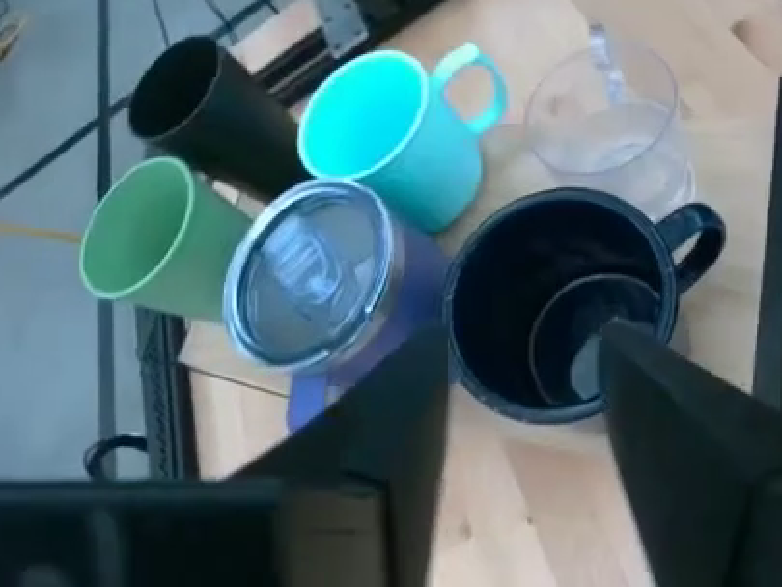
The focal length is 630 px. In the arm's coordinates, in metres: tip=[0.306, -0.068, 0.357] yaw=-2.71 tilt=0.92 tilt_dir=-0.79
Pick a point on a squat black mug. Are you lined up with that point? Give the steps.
Squat black mug: at (560, 296)
Where the gripper would land if lowered vertically: (722, 523)
Offset right in the picture: about -0.048 m
Offset up in the picture: about 0.100 m
Picture right, in the arm's axes = (cos(yaw), sin(yaw)) = (cos(-2.71), sin(-2.71)) = (-0.908, -0.418)
Picture up, in the arm's axes = (-sin(yaw), cos(yaw)) = (0.418, -0.908)
Move = offset right * picture right + offset up * picture up = -0.048 * (-0.908, -0.418) + 0.100 * (0.418, -0.908) = (0.085, -0.071) m
New position = tip + move = (0.306, -0.068) + (0.085, -0.071) = (0.391, -0.139) m
Distance to move = sqrt(0.085^2 + (-0.071)^2) = 0.111 m
Lined up (within 0.02 m)? 0.111 >= 0.02, so no
